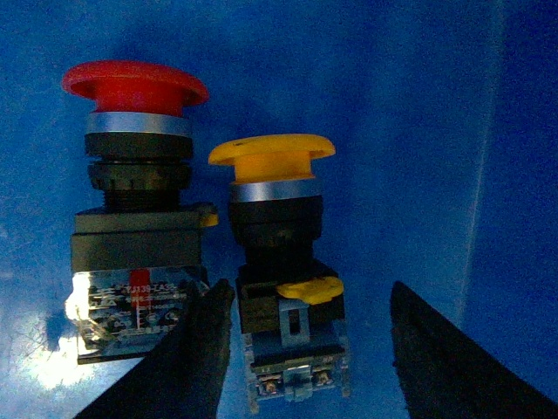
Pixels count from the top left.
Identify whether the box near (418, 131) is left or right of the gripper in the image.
right

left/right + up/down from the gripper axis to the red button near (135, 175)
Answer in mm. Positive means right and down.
(-49, -30)

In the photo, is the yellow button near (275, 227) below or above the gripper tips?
above

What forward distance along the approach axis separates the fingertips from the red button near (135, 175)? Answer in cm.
1.6

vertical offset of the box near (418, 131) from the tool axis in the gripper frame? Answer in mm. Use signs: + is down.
-23

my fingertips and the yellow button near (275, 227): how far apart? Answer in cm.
2.1

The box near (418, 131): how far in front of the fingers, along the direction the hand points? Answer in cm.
8.0

